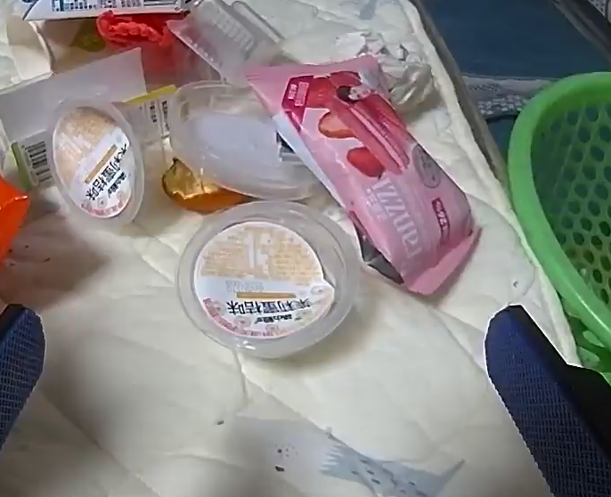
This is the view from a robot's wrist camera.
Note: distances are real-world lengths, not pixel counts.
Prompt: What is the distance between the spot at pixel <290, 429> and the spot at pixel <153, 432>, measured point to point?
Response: 5.2 centimeters

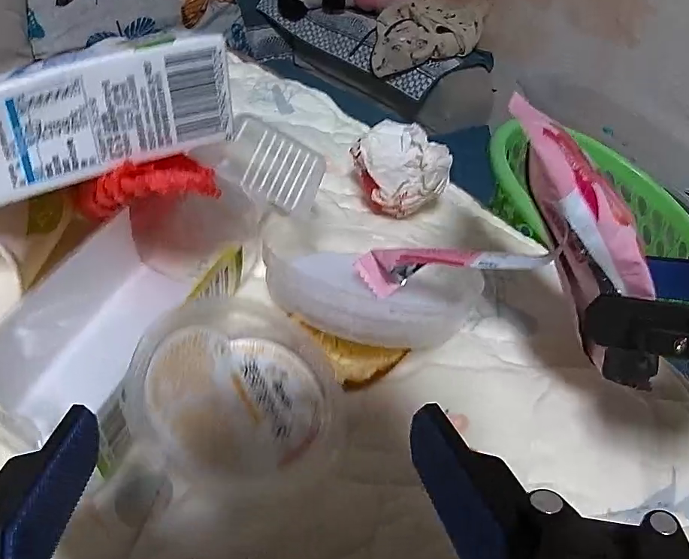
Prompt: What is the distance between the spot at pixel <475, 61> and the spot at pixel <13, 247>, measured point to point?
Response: 107.3 centimeters

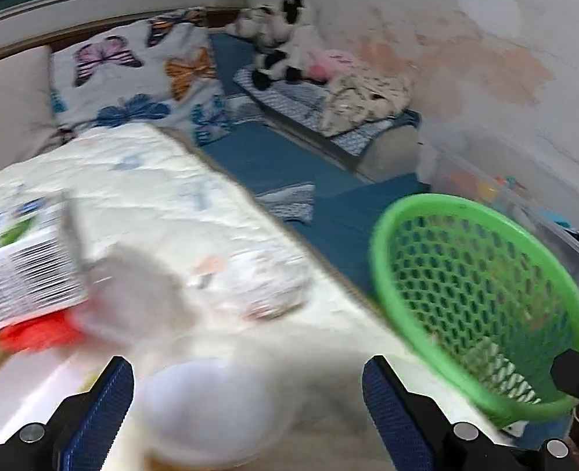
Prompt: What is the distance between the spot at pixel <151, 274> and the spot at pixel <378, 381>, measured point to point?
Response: 17.0 centimeters

